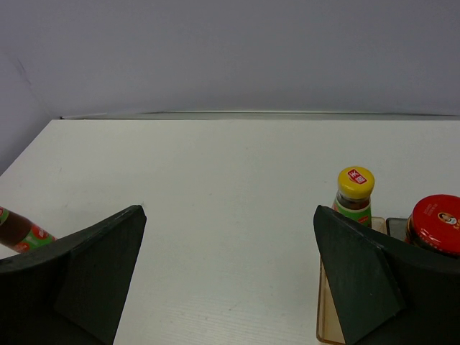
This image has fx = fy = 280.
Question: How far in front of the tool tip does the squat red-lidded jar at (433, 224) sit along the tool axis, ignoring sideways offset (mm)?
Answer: around 61 millimetres

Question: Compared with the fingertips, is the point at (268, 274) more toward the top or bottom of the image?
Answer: bottom

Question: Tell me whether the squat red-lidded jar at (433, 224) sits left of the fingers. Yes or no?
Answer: no

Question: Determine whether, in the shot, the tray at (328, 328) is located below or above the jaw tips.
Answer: below

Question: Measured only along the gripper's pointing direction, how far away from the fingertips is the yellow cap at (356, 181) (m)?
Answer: around 0.085 metres

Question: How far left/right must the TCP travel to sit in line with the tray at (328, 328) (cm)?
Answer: 11.4 centimetres to the right

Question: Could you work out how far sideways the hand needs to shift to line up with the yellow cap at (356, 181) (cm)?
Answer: 12.1 centimetres to the right

